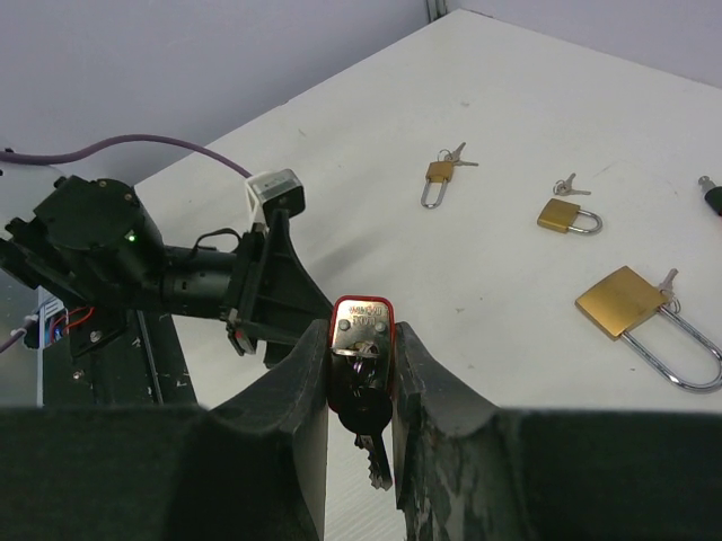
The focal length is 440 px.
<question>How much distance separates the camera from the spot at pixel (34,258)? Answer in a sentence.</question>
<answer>From the look of it, the spot at pixel (34,258) is 35 cm from the camera.</answer>
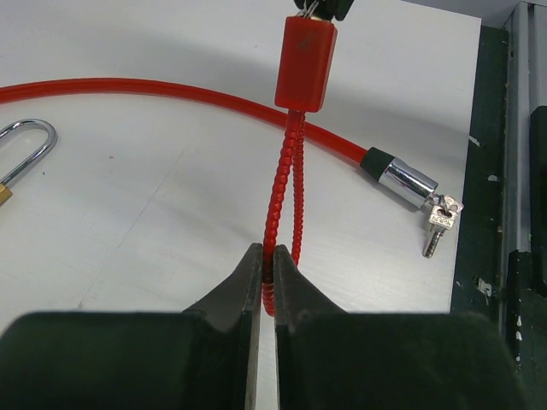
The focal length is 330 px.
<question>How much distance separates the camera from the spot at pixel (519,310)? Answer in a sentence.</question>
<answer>From the look of it, the spot at pixel (519,310) is 23 cm from the camera.</answer>
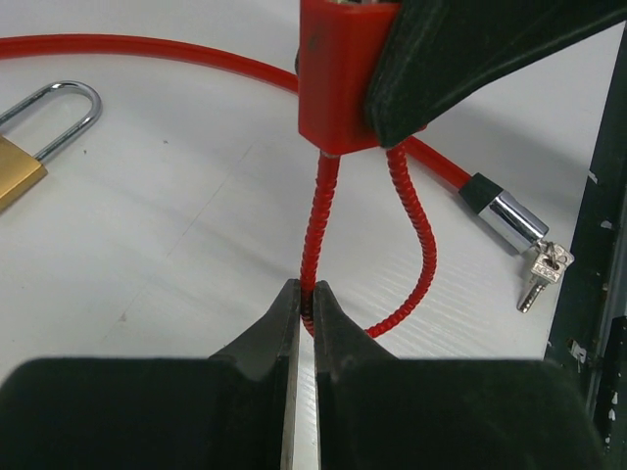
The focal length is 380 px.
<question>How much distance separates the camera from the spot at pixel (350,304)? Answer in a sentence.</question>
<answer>From the look of it, the spot at pixel (350,304) is 24 cm from the camera.</answer>
